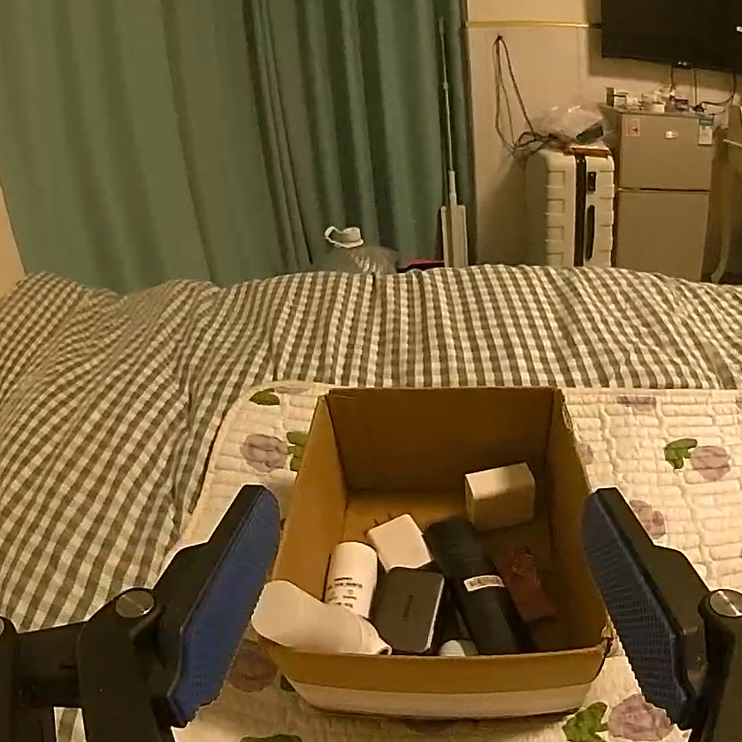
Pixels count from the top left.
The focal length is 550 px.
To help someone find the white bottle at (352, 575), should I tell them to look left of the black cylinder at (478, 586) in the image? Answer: Yes.
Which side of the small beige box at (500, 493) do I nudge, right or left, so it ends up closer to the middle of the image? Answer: Right.
